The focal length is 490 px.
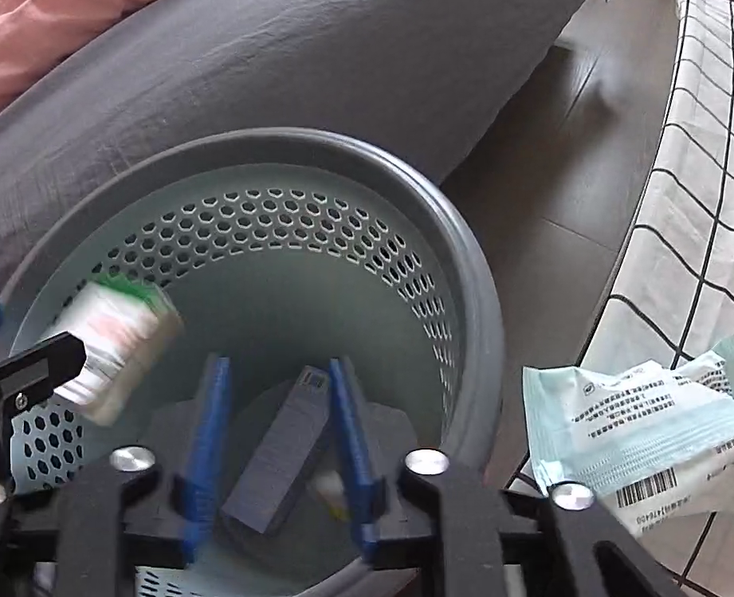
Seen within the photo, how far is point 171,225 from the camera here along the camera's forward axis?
11.53 inches

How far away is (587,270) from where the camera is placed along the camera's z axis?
2.360 feet

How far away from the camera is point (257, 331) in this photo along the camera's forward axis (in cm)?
38.9

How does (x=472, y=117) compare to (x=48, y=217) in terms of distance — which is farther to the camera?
(x=472, y=117)

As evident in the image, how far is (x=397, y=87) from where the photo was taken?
1.384ft

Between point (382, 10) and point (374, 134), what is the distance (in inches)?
4.48

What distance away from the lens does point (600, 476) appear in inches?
5.00

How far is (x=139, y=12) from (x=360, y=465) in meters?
0.441

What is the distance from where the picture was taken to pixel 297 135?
0.248 meters

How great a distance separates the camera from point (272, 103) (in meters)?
0.337

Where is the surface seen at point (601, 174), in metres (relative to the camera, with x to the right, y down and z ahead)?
(0.442, -0.213, 0.814)

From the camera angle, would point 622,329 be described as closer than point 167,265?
Yes

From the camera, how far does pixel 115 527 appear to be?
0.060m

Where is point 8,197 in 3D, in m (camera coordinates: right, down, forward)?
(-0.242, -0.065, 0.264)

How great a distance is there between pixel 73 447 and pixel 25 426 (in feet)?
0.135

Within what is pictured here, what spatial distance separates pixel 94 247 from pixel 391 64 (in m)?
0.298

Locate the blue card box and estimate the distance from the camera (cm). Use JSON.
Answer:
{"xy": [283, 449], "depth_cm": 38.9}

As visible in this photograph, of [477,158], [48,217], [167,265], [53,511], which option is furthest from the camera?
[477,158]
